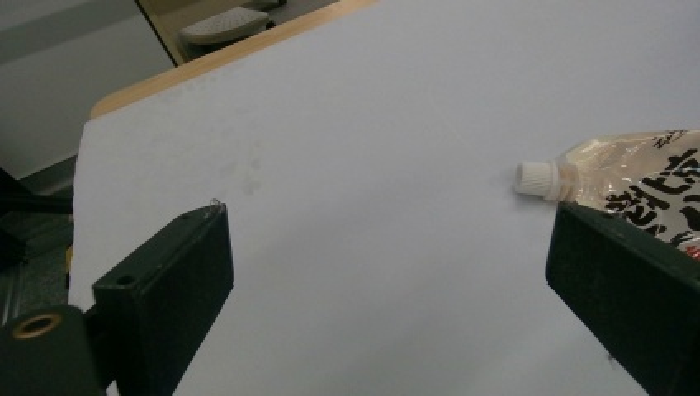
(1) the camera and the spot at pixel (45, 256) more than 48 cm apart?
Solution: yes
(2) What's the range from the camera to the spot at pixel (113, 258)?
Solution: 22.0 cm
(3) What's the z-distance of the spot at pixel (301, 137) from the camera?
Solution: 26.3 cm
